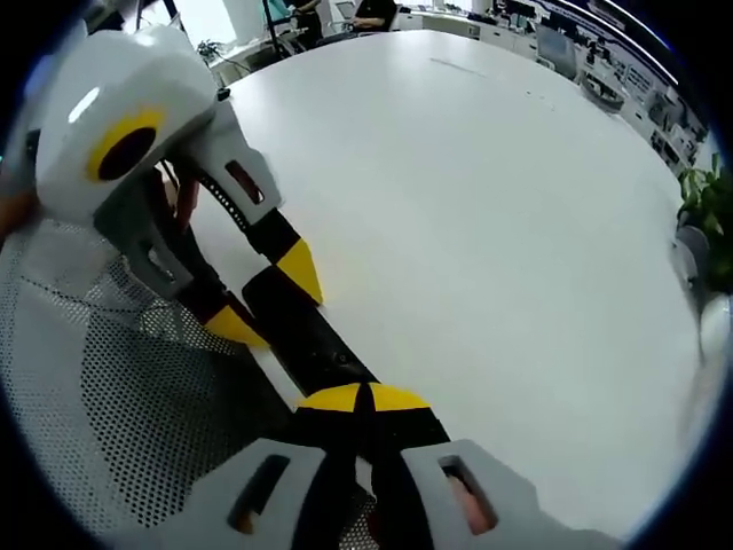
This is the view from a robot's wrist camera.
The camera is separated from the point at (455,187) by 19.9 cm.
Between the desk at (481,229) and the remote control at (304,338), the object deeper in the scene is the desk.
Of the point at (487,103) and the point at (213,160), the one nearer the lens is the point at (213,160).
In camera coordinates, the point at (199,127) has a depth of 7.1 cm.
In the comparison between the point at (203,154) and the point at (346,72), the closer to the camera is the point at (203,154).
